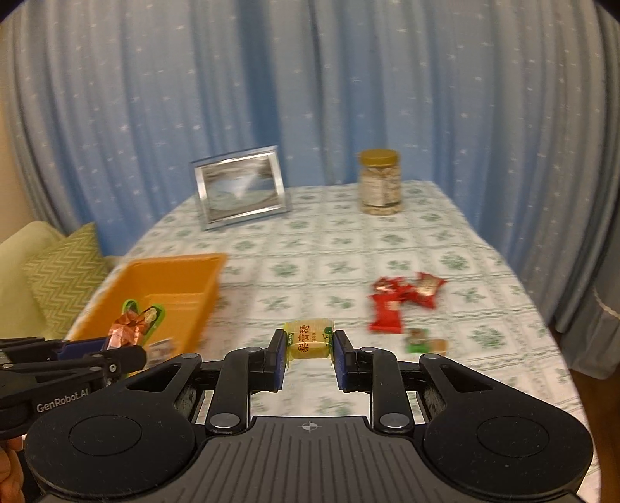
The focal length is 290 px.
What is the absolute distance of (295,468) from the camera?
0.143ft

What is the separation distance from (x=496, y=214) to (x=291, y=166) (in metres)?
0.74

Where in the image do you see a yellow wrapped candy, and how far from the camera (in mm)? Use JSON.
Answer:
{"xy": [309, 341], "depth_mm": 134}

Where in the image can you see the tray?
(201, 278)

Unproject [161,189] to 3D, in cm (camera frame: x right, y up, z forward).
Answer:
(-56.7, 30.4, 98.2)

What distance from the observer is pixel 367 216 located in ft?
2.16

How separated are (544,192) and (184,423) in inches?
52.19

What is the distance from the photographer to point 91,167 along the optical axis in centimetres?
93.6

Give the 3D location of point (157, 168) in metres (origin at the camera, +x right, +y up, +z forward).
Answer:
(-0.567, 0.373, 0.927)

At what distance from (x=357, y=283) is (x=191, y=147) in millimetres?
768

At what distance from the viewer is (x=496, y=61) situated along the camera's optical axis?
59.9cm

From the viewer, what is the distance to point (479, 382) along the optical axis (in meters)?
0.07

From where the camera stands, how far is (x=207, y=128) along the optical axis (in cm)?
83.6

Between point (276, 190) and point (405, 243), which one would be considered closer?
point (405, 243)

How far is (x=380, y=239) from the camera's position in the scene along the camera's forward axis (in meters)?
0.56

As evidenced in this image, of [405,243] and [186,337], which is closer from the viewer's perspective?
[186,337]

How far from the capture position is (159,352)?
0.35 metres

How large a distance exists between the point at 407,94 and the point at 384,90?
0.07 meters

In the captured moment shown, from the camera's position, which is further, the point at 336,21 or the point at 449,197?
the point at 449,197
